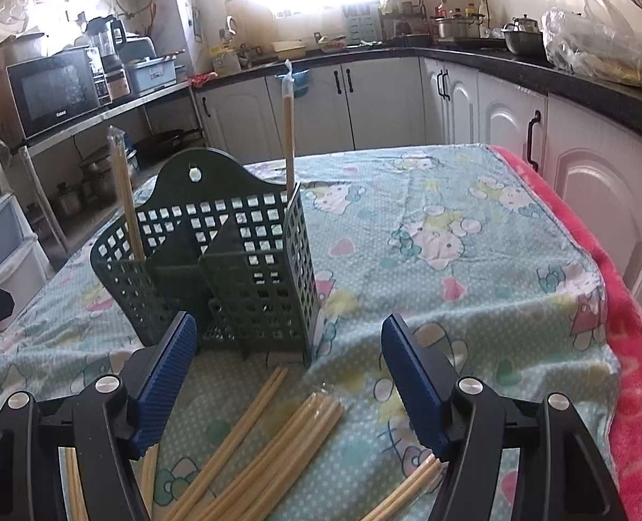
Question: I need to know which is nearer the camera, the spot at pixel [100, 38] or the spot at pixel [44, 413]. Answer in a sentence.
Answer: It's the spot at pixel [44, 413].

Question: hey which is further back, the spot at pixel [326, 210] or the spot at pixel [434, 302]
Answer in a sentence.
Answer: The farther one is the spot at pixel [326, 210].

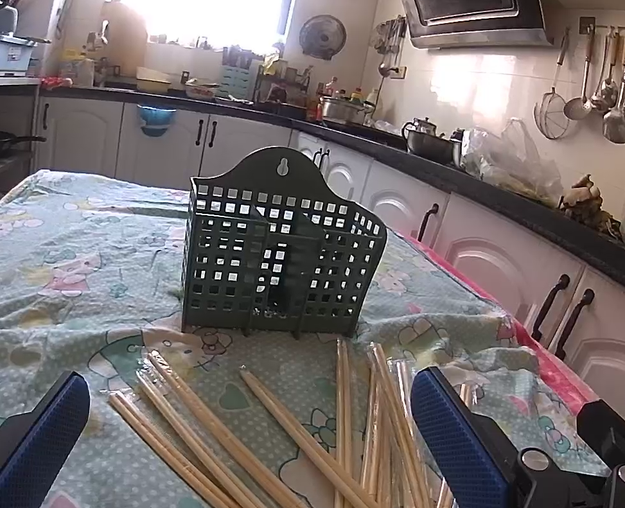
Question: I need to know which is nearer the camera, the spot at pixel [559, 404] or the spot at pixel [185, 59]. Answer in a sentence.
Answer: It's the spot at pixel [559, 404].

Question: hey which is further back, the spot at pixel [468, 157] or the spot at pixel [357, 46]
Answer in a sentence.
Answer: The farther one is the spot at pixel [357, 46].

